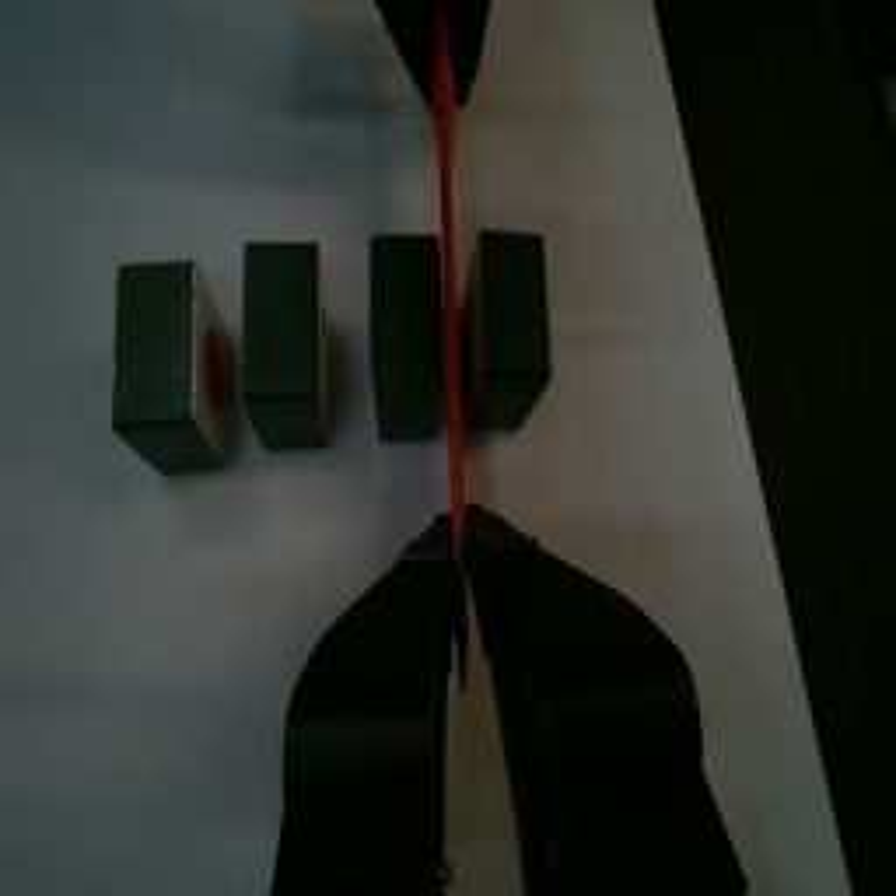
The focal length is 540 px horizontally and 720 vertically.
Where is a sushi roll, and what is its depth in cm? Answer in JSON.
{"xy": [288, 344], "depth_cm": 13.7}
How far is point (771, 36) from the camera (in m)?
0.229
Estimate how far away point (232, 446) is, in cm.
16.6
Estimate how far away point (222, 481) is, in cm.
16.4
